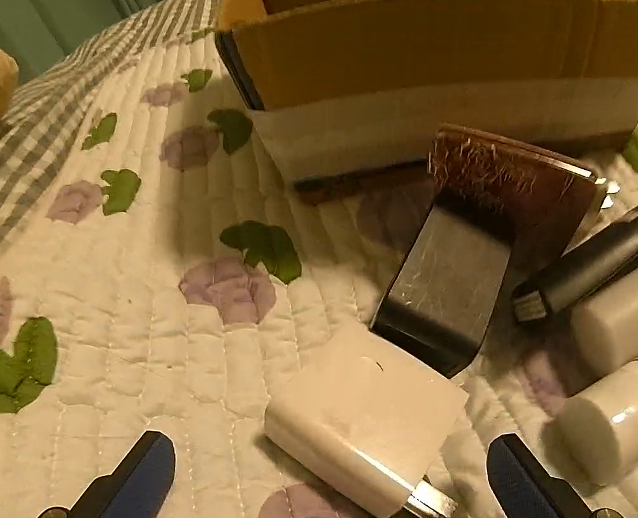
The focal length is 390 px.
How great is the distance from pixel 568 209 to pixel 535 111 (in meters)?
0.054

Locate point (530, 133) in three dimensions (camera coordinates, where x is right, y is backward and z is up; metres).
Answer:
(0.102, -0.167, 0.066)

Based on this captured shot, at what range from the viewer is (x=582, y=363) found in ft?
0.432

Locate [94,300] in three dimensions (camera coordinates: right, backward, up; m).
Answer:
(-0.090, -0.139, -0.013)

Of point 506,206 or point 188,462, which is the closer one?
point 188,462

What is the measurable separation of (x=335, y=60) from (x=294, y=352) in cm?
11.2

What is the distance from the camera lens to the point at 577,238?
158 mm

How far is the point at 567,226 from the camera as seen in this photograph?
0.460 ft

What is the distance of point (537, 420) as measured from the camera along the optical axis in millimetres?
123

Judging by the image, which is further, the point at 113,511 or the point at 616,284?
the point at 616,284

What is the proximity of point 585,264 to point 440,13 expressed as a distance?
0.111m

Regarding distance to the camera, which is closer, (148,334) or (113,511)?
(113,511)

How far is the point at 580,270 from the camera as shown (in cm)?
13.3

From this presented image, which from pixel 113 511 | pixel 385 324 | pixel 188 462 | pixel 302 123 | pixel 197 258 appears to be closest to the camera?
pixel 113 511

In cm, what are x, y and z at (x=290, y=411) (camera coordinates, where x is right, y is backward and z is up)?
(-0.9, -10.8, -4.4)

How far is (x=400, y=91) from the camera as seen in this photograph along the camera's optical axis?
0.145 metres

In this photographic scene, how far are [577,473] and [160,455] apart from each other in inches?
5.55

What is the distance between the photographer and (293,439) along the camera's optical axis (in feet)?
0.353

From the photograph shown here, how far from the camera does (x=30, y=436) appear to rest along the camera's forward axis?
3.49 inches

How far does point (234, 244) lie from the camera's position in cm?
18.8

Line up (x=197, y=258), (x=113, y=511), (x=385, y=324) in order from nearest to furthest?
(x=113, y=511), (x=385, y=324), (x=197, y=258)

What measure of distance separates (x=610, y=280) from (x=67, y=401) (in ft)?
0.696

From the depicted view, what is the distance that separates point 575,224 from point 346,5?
121 millimetres
